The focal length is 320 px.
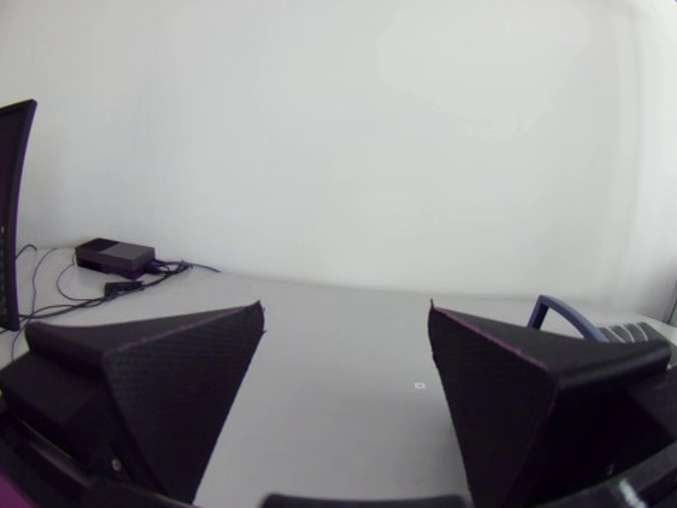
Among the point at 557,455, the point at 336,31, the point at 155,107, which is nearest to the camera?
the point at 557,455

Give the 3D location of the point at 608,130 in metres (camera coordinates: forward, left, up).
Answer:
(0.675, -0.839, 0.371)

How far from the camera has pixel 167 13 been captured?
635mm

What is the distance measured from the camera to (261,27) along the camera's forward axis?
65.4cm

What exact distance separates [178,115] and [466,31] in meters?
0.798

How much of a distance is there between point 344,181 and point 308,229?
0.153 metres

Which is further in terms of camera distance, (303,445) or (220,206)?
(220,206)

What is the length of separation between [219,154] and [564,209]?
0.984 metres

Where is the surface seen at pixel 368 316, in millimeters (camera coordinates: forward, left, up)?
(699, -66, -140)

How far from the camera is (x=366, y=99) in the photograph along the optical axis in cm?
70.6

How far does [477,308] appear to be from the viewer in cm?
77.0

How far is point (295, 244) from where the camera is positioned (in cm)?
82.5

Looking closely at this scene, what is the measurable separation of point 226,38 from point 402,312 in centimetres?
83.2

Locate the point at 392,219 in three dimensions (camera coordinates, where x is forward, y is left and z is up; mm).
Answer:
(795, -137, 87)

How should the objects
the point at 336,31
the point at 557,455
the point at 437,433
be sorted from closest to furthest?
1. the point at 557,455
2. the point at 437,433
3. the point at 336,31

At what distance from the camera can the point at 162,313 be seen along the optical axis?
0.592 metres

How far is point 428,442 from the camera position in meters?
0.361

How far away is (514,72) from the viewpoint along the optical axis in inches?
25.79

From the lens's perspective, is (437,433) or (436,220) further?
(436,220)

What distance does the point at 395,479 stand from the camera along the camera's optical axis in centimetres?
30.3

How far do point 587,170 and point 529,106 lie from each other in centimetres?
28.1

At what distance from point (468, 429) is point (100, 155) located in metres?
1.107

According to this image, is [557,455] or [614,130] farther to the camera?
[614,130]
